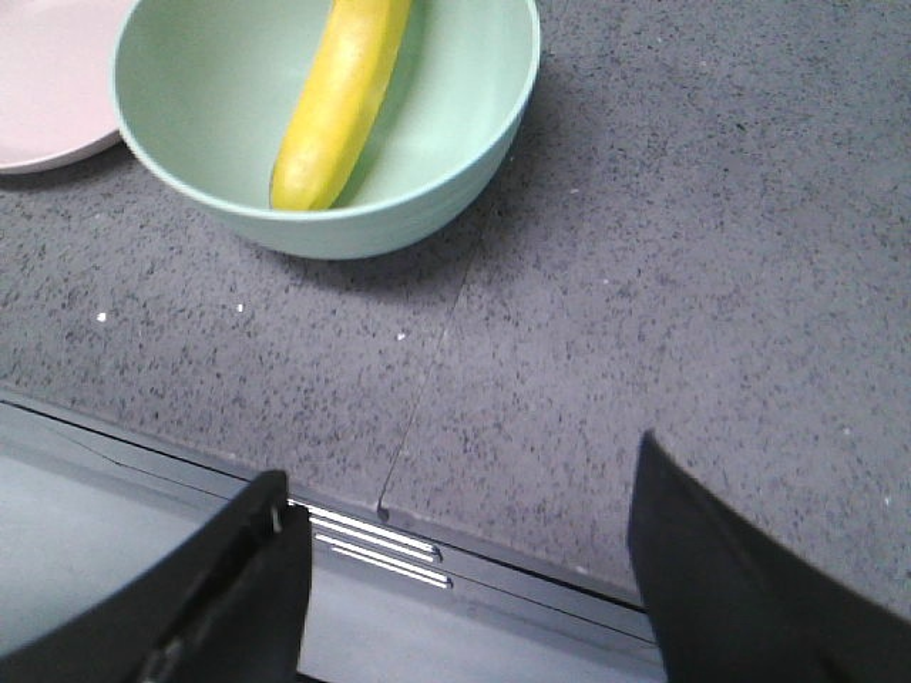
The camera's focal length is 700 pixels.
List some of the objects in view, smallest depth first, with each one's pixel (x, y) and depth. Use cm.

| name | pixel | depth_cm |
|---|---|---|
| yellow banana | [342, 97] | 35.6 |
| light green bowl | [205, 91] | 36.8 |
| pink plate | [57, 110] | 43.0 |

